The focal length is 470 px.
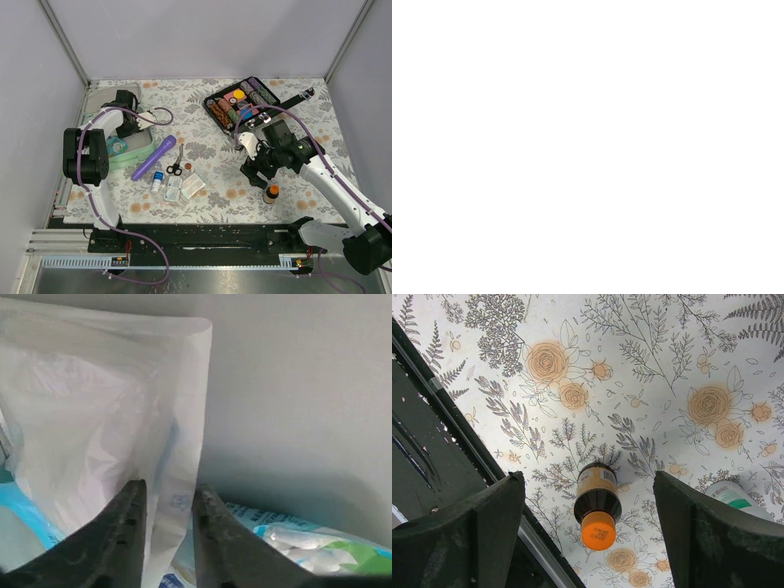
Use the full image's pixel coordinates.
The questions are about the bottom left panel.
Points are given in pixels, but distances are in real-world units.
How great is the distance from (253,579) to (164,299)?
0.087m

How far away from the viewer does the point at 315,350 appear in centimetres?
13.0

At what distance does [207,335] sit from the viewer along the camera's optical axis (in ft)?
0.425

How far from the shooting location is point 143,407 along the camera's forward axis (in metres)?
0.137

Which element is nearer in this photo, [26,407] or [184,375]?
[184,375]

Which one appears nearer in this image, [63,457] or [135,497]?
[135,497]

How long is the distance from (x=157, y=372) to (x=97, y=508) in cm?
5.1

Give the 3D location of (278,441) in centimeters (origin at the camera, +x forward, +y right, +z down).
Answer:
(15.8, 2.7, 0.0)

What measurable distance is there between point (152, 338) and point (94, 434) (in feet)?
0.119

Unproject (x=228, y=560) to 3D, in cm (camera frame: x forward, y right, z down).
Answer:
(8.5, 0.6, 2.1)

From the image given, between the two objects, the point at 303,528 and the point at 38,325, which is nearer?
the point at 38,325

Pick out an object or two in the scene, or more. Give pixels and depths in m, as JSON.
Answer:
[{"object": "white pouch", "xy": [81, 393], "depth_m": 0.142}]

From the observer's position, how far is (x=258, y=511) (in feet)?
0.591

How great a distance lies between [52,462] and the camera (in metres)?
0.161

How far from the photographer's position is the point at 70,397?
14.5 cm

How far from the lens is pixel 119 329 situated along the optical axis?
0.135 metres

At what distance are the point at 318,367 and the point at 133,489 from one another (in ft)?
0.204

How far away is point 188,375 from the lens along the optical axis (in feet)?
0.432
